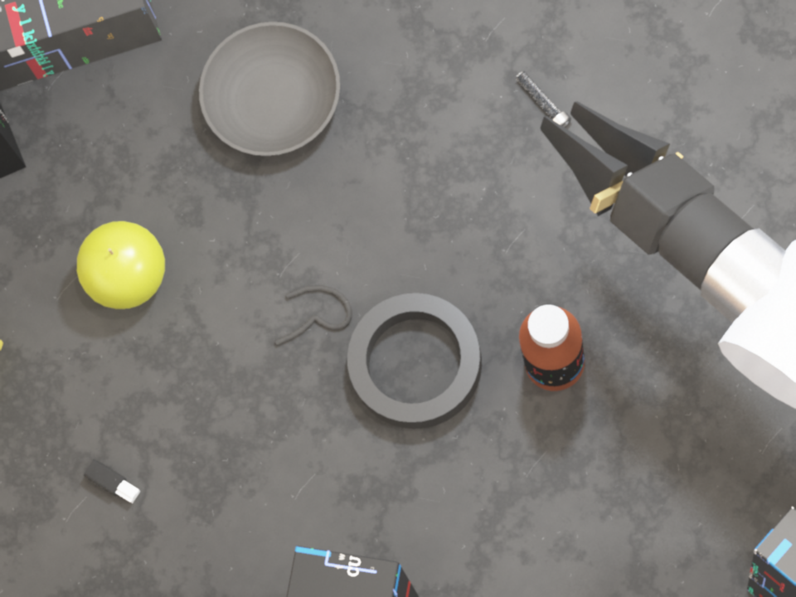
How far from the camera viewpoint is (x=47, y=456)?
2024 mm

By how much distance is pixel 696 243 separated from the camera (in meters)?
1.75

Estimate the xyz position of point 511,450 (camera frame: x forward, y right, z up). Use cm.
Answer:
(198.6, 9.0, -12.1)

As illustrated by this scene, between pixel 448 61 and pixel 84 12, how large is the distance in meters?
0.30

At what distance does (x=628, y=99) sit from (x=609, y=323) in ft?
0.63

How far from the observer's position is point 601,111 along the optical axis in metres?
2.06

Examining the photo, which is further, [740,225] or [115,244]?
[115,244]

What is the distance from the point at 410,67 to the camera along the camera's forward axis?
6.836 feet

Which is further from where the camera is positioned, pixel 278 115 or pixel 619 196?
pixel 278 115

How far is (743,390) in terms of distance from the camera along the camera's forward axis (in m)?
1.98

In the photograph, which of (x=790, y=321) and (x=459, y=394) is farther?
(x=459, y=394)

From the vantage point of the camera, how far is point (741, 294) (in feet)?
5.68

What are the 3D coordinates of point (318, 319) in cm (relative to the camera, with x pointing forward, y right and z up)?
(202.7, -6.4, -1.7)

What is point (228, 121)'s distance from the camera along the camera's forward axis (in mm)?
2076

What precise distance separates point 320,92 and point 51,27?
22.6 centimetres

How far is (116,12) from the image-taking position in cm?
204.3

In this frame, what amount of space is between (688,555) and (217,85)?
54.9 cm
